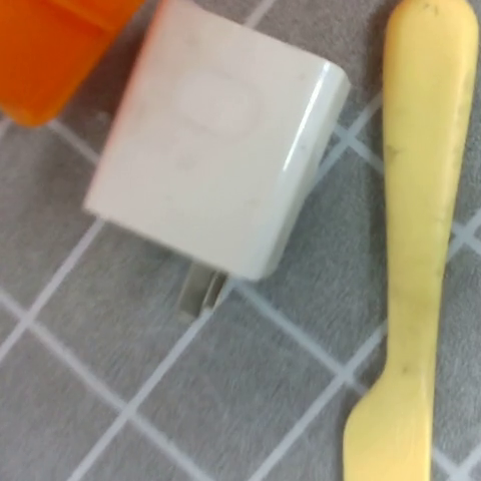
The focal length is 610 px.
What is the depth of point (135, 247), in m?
0.166
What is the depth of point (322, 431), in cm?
16.1
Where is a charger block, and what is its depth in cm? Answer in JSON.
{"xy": [215, 140], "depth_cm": 13.3}
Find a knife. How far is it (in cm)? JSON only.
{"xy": [421, 252], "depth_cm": 14.9}
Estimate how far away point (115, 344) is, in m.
0.168
